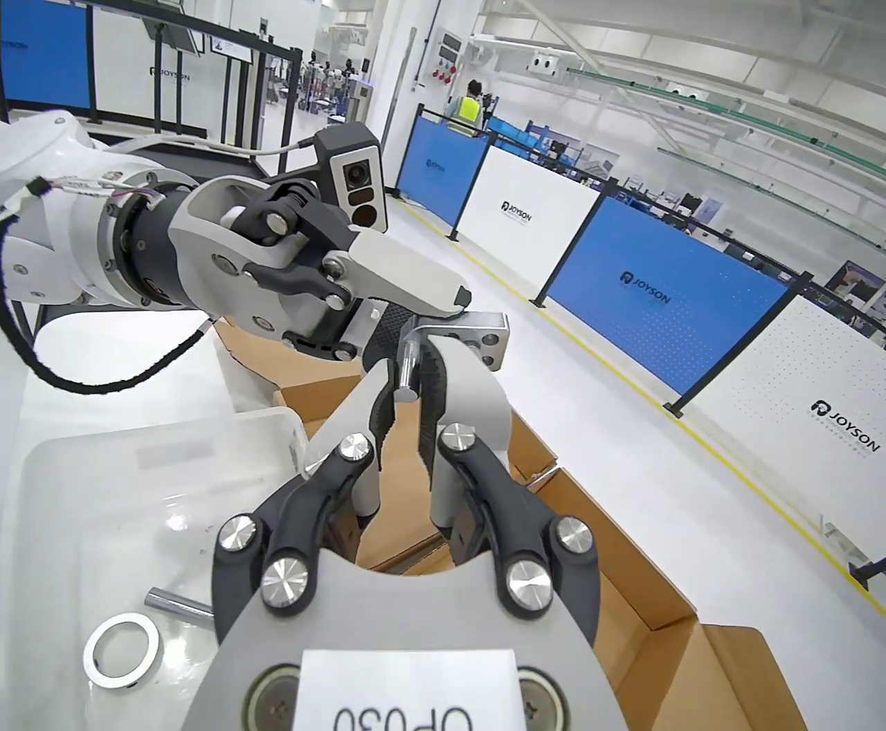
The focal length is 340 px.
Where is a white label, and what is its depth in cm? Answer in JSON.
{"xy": [346, 691], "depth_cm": 4.6}
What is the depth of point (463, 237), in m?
3.630
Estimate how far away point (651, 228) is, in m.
2.032
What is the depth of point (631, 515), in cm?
131.4
